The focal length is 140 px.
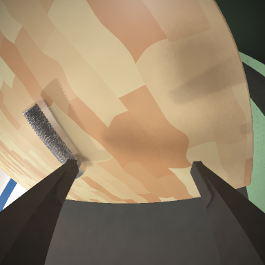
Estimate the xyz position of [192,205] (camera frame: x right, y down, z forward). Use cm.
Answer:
(15.2, 18.4, 29.9)

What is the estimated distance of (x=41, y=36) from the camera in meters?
0.07

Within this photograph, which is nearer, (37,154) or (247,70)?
(37,154)

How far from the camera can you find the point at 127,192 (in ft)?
0.71

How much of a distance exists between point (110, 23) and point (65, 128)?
0.12 metres

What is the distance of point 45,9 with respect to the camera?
0.06m

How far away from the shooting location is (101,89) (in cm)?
10.1

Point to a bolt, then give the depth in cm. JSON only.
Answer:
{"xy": [51, 137], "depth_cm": 12.8}

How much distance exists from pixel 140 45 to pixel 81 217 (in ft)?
2.07

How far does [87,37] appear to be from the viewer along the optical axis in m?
0.07

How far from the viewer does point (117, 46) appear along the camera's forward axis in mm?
76

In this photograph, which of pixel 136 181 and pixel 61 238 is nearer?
pixel 136 181

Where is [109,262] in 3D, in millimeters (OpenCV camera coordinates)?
(-70, 379, 284)

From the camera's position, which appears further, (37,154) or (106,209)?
(106,209)

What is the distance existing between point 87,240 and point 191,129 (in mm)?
529

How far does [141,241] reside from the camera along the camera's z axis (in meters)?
0.30

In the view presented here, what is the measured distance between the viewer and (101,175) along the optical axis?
7.63 inches

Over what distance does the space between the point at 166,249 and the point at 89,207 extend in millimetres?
384
